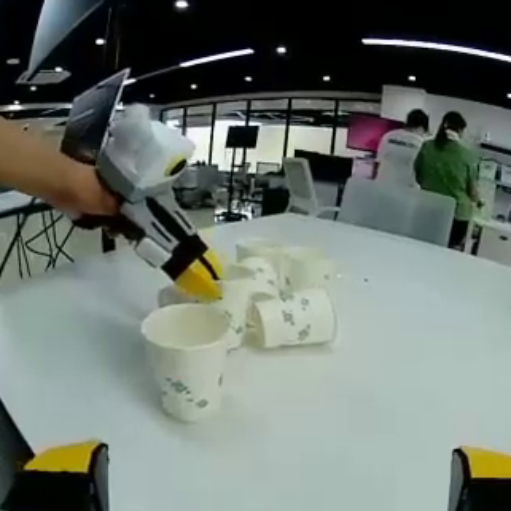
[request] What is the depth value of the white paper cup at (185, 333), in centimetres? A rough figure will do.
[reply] 29 cm
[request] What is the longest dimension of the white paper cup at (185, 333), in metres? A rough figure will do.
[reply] 0.10 m
